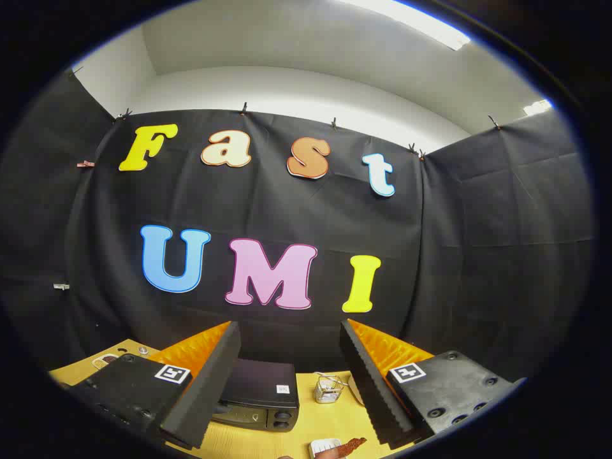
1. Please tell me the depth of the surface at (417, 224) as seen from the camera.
About 1.013 metres
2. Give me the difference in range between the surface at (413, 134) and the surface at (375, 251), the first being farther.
About 0.326 metres
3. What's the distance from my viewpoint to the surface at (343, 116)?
About 1.131 metres
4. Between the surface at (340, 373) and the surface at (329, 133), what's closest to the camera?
The surface at (340, 373)
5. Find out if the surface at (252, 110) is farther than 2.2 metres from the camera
No
